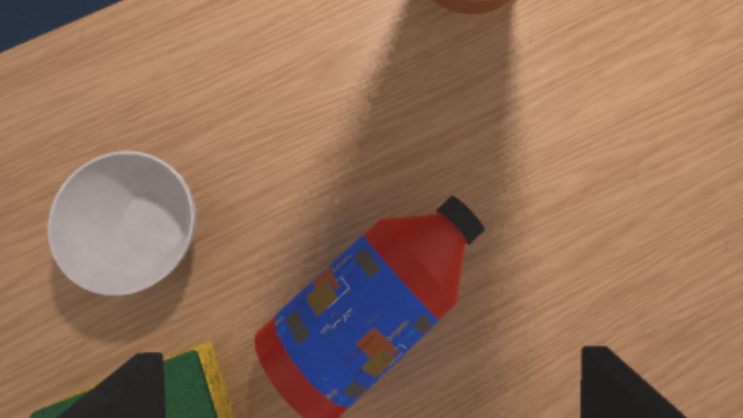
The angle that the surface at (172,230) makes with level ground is 1 degree.
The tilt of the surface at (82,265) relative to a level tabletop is 68 degrees.
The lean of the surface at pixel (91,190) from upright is 27 degrees.
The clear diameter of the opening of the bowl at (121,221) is 0.082 metres.
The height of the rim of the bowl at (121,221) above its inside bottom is 0.036 metres.
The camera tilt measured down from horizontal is 86 degrees.
